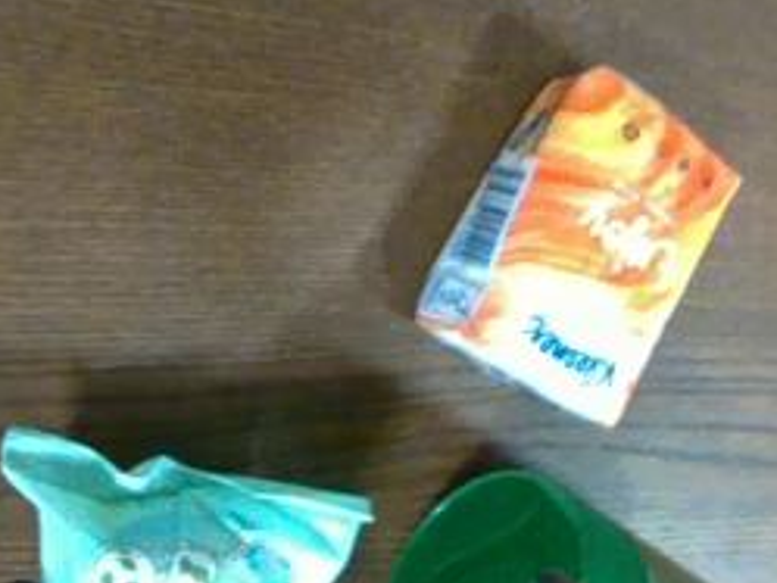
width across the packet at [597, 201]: 5.6 centimeters
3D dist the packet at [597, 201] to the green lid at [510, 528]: 8.0 centimeters
